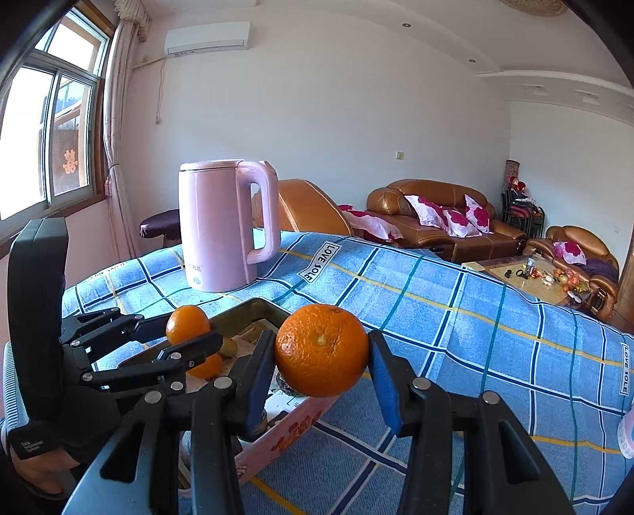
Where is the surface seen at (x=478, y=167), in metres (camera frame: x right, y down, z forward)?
(2.345, -1.554, 2.792)

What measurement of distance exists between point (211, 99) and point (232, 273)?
2.13 metres

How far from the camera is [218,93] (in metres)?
1.60

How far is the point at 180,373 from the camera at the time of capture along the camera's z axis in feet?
0.39

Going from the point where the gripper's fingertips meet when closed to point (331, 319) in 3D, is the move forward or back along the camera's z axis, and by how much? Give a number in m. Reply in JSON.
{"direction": "back", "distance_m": 0.021}

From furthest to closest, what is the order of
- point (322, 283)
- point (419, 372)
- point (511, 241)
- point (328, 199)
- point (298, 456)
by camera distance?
point (511, 241), point (328, 199), point (322, 283), point (419, 372), point (298, 456)

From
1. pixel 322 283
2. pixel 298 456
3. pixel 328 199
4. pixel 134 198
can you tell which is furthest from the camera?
pixel 134 198

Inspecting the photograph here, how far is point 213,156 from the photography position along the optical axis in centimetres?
184.9

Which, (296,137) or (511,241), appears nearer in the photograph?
(296,137)

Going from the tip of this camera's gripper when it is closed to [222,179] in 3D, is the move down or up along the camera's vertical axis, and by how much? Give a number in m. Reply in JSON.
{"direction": "up", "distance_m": 0.176}

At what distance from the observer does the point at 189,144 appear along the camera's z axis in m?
1.72

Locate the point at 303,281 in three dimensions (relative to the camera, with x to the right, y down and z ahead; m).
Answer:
(-0.028, 0.014, 0.408)

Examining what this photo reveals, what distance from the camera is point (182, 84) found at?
143.4cm

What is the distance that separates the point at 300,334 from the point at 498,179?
14.558 ft

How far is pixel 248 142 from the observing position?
1.90 meters

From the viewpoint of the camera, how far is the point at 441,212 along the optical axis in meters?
2.16

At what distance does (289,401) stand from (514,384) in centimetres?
26.9

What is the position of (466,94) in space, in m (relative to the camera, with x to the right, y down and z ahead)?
(2.064, -2.523, 2.258)

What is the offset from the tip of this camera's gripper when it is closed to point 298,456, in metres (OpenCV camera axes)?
(-0.019, 0.116, 0.030)

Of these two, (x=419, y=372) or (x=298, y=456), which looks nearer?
(x=298, y=456)

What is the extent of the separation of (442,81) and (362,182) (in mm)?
1932

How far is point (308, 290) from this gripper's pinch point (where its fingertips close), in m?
0.26

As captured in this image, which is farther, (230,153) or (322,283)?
(230,153)

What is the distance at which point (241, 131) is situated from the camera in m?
1.83

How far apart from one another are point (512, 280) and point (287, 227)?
1.41m

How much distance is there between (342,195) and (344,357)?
8.091 ft

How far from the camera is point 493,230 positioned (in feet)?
8.19
